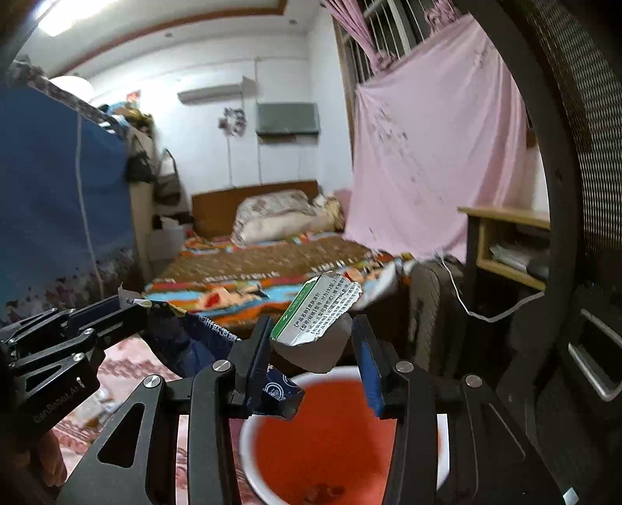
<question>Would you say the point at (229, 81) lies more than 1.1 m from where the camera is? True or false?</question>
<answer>True.</answer>
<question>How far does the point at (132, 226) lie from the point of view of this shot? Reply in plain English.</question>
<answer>1.60 m or so.</answer>
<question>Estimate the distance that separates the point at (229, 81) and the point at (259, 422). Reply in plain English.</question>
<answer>It comes to 2.97 m.</answer>
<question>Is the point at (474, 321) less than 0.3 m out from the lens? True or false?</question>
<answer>False.</answer>
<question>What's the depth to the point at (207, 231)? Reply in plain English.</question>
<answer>Roughly 2.41 m from the viewpoint.</answer>
